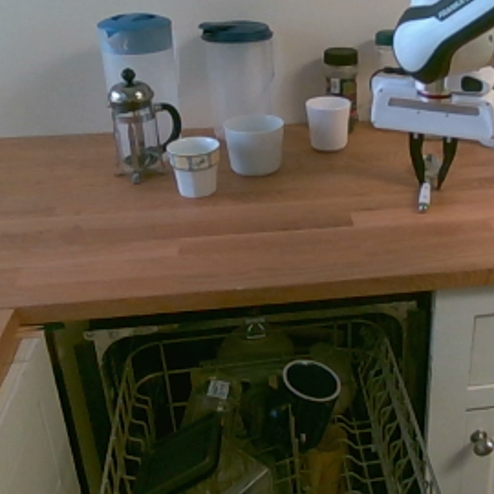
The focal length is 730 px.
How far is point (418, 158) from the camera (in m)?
1.163
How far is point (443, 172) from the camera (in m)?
1.159
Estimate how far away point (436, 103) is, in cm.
110.2
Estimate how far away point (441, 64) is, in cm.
90.7
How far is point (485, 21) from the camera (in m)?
0.829
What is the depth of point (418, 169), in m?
1.172
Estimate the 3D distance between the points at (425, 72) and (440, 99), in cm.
16.5
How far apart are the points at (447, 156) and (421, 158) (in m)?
0.044
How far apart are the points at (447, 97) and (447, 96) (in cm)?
0.3
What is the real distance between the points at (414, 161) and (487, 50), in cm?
26.8
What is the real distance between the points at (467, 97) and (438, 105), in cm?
5.2
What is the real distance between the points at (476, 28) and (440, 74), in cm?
9.5
